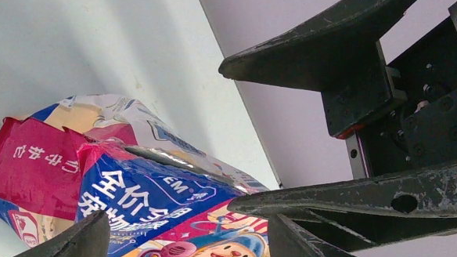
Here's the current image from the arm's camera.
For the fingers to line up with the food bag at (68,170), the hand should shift 4.5 in left.
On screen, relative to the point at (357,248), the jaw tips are higher.
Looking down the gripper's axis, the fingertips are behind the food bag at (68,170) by 5.0 in.
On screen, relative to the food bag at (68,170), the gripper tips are lower.
